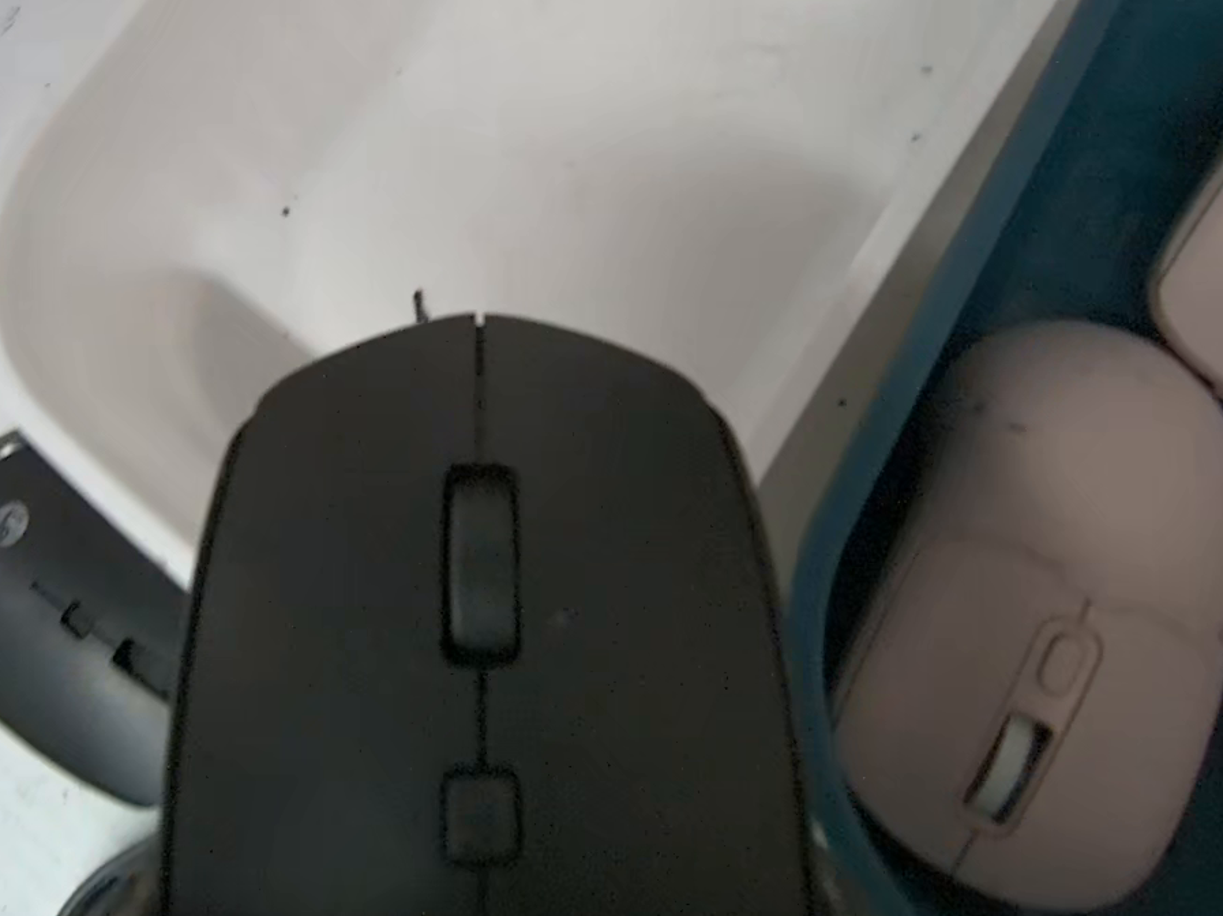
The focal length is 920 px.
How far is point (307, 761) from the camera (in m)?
0.08
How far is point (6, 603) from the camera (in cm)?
20.3
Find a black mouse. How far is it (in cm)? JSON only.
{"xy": [484, 665], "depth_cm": 7.9}
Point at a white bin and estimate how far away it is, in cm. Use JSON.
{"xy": [678, 25], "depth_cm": 24.6}
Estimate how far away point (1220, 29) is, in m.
0.22
